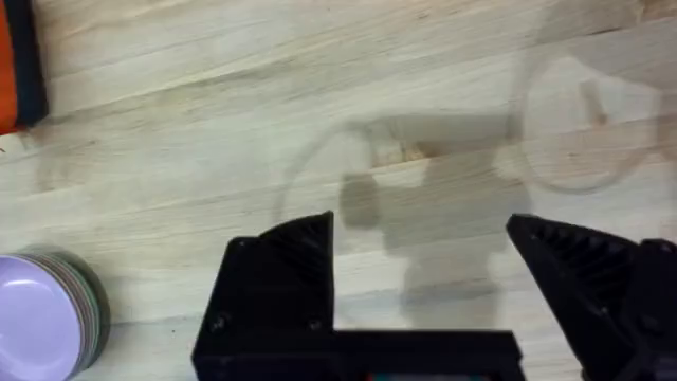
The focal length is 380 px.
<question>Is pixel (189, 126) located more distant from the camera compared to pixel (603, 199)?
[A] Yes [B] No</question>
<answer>A</answer>
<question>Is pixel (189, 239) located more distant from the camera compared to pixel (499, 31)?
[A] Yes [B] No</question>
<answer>A</answer>
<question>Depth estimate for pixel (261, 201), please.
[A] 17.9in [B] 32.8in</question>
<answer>A</answer>
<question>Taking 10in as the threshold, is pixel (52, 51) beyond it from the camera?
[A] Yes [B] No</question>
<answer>A</answer>
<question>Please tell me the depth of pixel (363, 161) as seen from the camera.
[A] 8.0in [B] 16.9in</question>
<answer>B</answer>
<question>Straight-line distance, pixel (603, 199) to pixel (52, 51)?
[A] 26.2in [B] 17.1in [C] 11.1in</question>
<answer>A</answer>
